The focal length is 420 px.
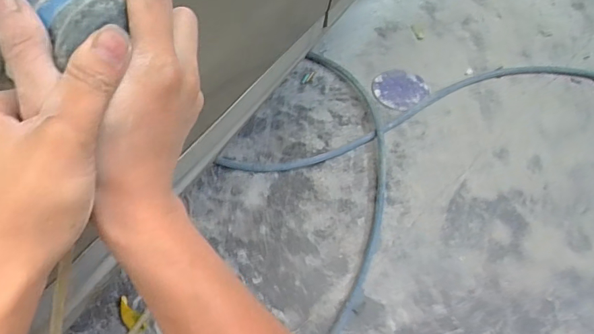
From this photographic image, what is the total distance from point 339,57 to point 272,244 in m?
0.569

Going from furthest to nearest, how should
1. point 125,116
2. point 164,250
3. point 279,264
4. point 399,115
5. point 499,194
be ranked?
point 399,115 > point 499,194 > point 279,264 > point 164,250 > point 125,116

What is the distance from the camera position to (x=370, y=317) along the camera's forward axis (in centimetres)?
76.3

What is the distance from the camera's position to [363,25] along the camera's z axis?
47.72 inches

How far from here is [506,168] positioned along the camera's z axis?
3.098 ft

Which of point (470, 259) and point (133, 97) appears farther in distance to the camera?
point (470, 259)

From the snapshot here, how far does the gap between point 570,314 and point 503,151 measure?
1.195 ft

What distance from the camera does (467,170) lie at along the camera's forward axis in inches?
36.92

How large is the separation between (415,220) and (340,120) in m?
0.304

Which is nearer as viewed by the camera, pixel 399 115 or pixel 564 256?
pixel 564 256

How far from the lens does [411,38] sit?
3.919ft

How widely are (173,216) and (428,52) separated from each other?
3.469ft

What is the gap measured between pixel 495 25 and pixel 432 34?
0.194 metres

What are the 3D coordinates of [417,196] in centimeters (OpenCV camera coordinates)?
(25.5, 6.2, 89.9)

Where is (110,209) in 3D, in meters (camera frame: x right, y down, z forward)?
(-0.102, 0.023, 0.230)

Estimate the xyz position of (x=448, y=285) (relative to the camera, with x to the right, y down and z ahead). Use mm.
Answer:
(287, 225, 802)

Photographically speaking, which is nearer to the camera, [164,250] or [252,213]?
[164,250]

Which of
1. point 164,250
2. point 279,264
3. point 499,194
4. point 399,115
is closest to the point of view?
point 164,250

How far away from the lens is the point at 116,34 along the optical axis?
213mm

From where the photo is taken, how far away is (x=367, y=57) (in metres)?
1.157

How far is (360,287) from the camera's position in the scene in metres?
0.794

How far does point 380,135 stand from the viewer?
3.170 ft

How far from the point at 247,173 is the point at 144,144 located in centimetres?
69.9
